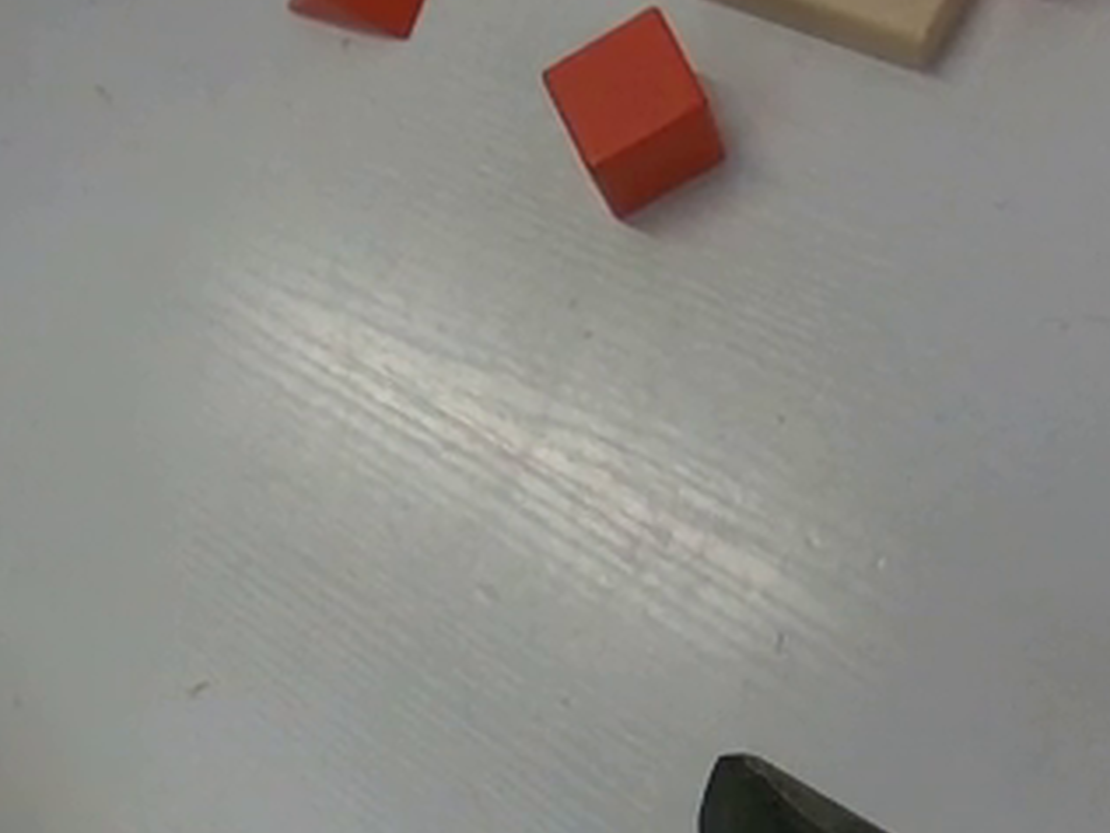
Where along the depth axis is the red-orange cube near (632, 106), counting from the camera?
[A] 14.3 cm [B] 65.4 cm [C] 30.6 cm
[C] 30.6 cm
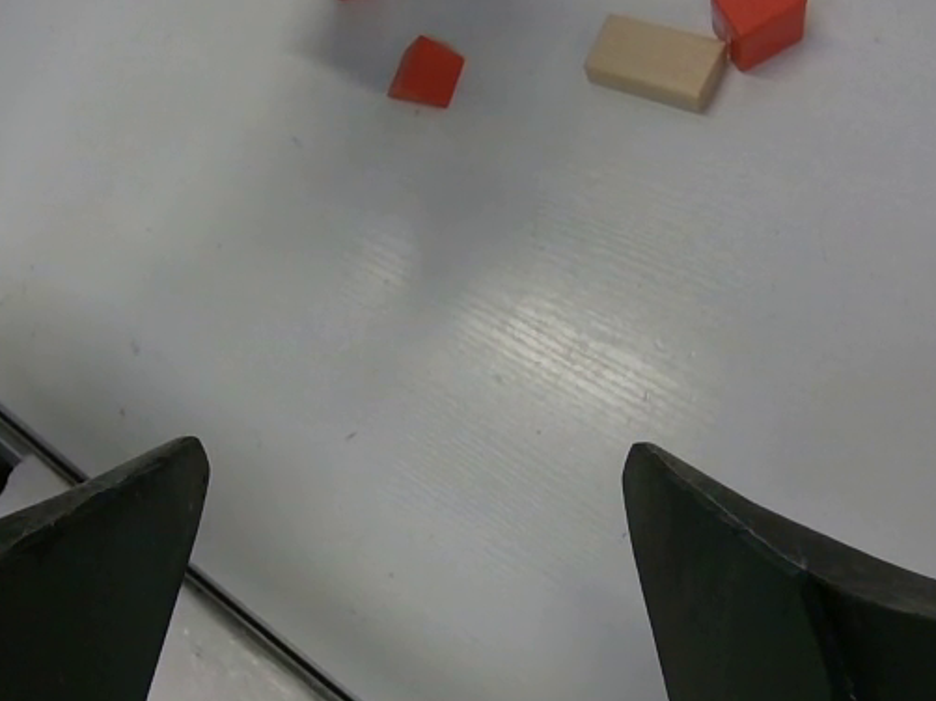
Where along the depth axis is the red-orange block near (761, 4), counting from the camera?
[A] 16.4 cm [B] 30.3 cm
[B] 30.3 cm
